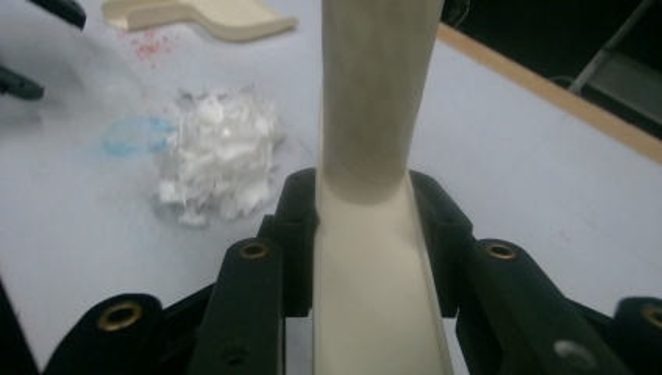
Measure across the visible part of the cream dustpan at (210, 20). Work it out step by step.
Actual size ≈ 20.3 cm
Edge pixels: (106, 20), (295, 20)
Apparent size = 295 - 106 = 189 px
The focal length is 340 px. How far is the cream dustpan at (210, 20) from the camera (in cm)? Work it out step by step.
Distance = focal length * actual size / apparent size = 340 * 20.3 / 189 = 36.5 cm
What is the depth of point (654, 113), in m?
1.296
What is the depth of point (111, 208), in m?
0.223
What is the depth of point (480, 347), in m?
0.067
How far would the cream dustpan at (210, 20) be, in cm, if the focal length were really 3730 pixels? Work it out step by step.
Distance = focal length * actual size / apparent size = 3730 * 20.3 / 189 = 400.6 cm
